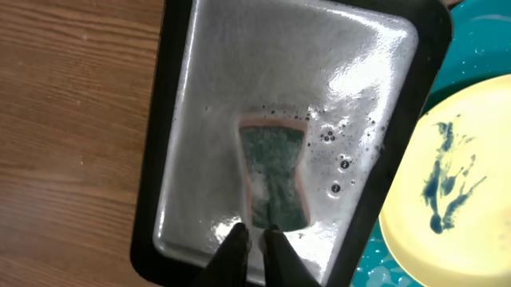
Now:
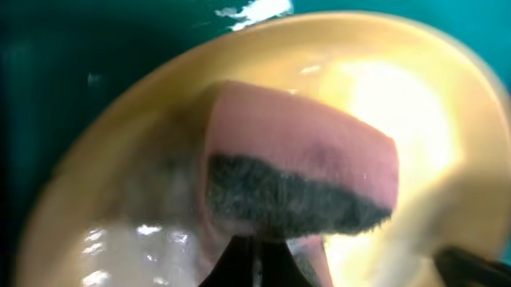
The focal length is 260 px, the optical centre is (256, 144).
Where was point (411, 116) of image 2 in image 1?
out of view
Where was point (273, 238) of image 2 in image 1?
on the gripper
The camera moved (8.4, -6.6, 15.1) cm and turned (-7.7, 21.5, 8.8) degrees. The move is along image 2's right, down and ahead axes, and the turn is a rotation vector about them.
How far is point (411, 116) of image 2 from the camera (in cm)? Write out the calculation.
Match in image 1: out of view, so can't triangulate
Depth by eye ~ 10.7 cm
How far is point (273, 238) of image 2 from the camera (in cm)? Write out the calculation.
Match in image 1: it moves with the camera, so can't triangulate
Depth by eye ~ 8.0 cm
